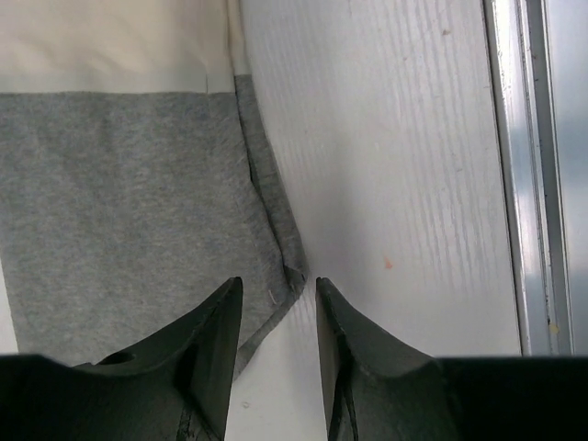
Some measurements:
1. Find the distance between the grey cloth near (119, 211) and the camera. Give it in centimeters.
19 centimetres
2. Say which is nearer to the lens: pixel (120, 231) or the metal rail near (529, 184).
The metal rail near (529, 184)
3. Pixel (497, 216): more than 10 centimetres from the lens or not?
Yes
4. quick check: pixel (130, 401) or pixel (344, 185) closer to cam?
Pixel (130, 401)
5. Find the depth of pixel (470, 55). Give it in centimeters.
15 centimetres
